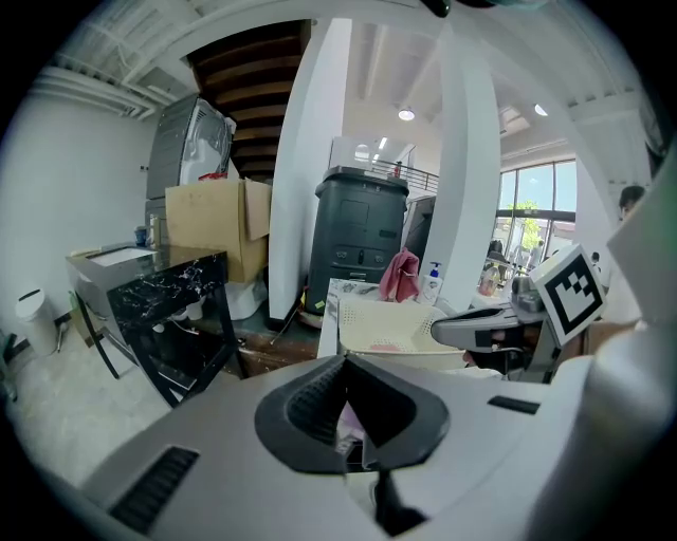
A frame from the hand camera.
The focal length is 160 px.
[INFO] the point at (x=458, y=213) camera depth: 55.7 centimeters
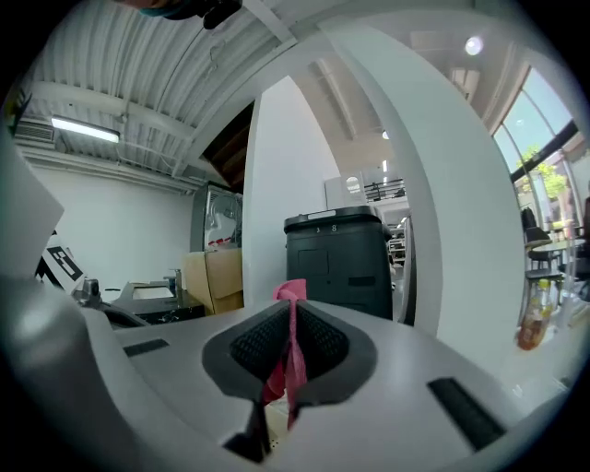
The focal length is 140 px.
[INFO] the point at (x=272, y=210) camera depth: 96.6 centimeters
